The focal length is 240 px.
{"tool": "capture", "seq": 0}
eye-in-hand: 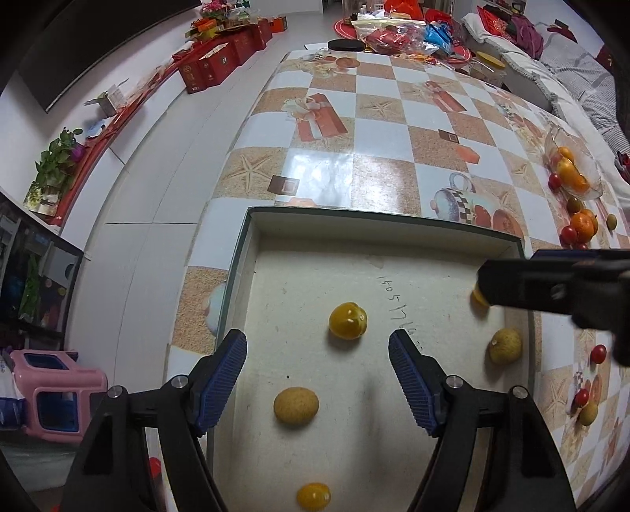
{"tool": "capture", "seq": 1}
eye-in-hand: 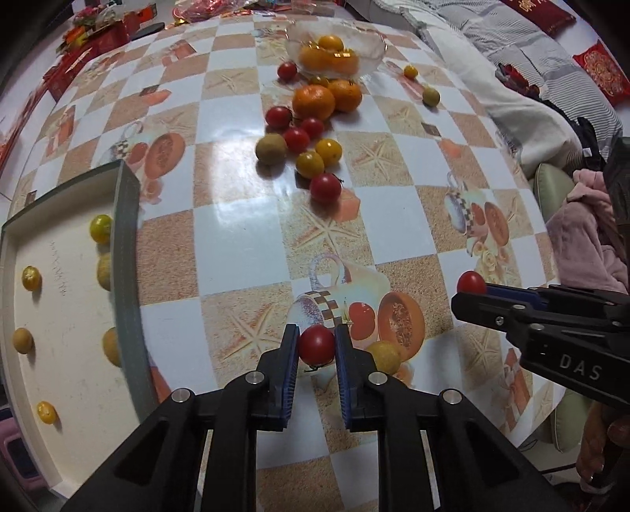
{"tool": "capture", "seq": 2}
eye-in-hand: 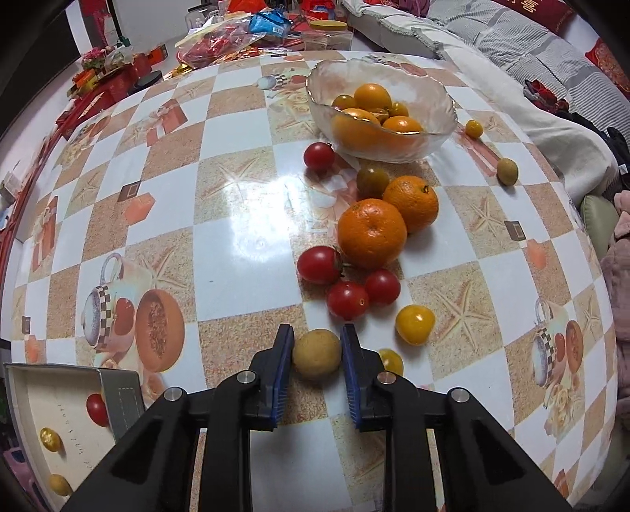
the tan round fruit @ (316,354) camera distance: 106 millimetres
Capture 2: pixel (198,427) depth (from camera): 63 millimetres
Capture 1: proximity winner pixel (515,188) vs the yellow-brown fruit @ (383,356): the yellow-brown fruit @ (383,356)
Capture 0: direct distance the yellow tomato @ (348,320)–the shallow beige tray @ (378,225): 67 millimetres
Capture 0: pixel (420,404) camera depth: 72 millimetres
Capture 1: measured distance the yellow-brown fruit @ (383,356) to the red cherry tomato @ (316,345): 53 millimetres
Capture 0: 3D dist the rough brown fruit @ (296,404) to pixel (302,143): 228 millimetres
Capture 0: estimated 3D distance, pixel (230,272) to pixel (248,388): 79 millimetres
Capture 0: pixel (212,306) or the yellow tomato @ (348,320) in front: the yellow tomato @ (348,320)
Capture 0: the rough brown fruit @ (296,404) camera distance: 121 millimetres
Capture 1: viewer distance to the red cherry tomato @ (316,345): 112 millimetres
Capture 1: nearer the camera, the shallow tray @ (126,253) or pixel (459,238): the shallow tray @ (126,253)
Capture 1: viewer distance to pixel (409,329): 171 millimetres
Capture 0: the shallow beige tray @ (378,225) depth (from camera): 158 millimetres
